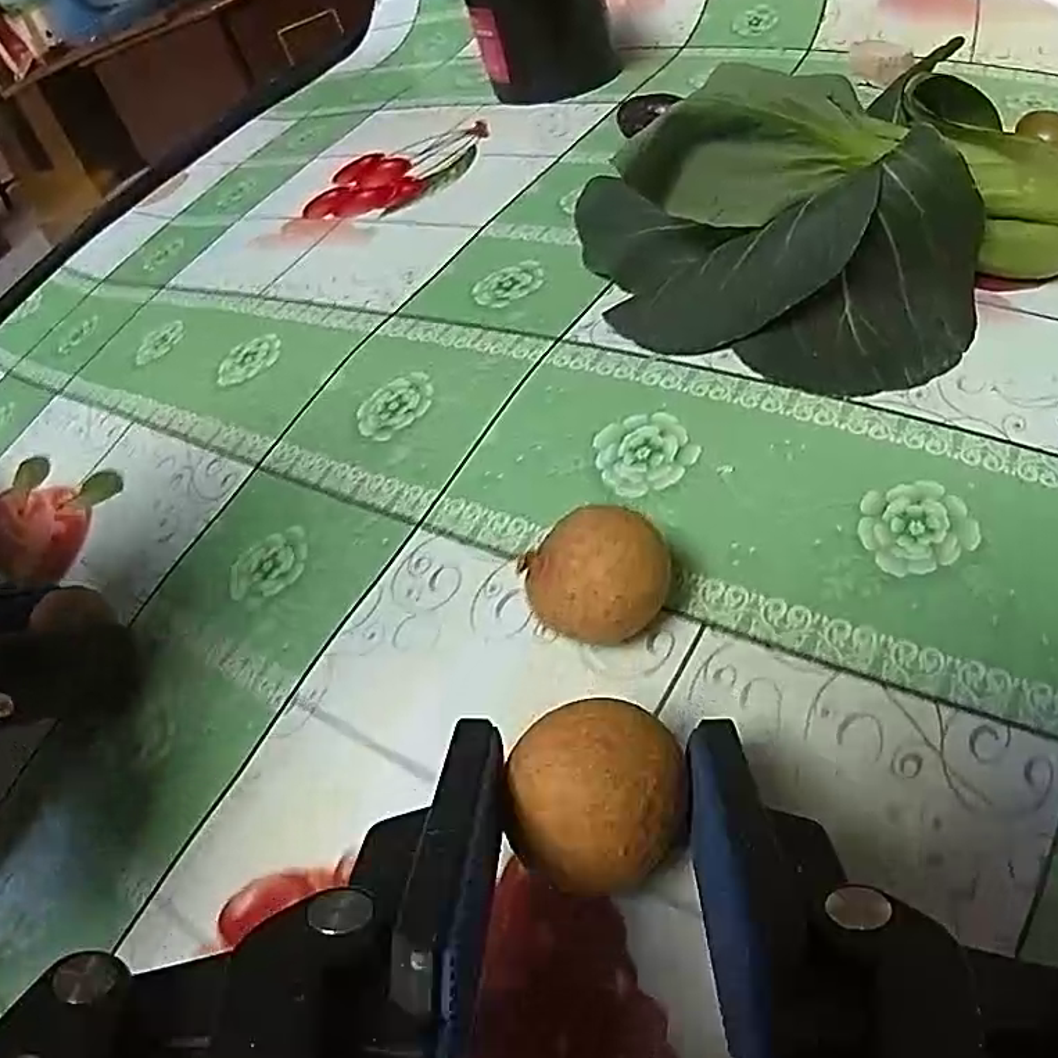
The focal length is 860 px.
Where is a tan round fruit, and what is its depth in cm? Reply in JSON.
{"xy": [595, 798], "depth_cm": 10.4}
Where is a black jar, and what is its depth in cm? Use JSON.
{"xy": [540, 24], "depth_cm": 29.4}
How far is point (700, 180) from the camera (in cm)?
19.7
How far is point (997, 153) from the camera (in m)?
0.176
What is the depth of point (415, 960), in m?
0.073
